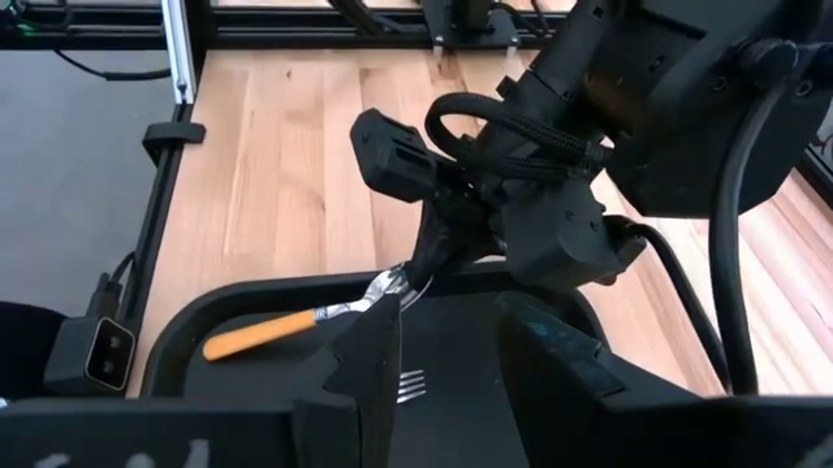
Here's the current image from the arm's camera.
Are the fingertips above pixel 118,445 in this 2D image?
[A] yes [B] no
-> A
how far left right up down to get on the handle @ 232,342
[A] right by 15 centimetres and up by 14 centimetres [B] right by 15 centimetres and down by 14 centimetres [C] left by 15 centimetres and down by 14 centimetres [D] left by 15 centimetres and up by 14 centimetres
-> C
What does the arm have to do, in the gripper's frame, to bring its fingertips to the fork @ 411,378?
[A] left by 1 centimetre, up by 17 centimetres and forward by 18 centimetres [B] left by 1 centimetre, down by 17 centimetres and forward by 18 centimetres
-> B
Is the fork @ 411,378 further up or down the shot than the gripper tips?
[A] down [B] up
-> A
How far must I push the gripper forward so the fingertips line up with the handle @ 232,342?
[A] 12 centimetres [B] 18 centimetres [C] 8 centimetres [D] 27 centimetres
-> B
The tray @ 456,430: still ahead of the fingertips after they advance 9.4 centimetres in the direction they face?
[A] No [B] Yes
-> B
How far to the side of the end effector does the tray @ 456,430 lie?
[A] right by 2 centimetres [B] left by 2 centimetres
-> A
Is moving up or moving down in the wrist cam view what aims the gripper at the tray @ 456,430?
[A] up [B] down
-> B
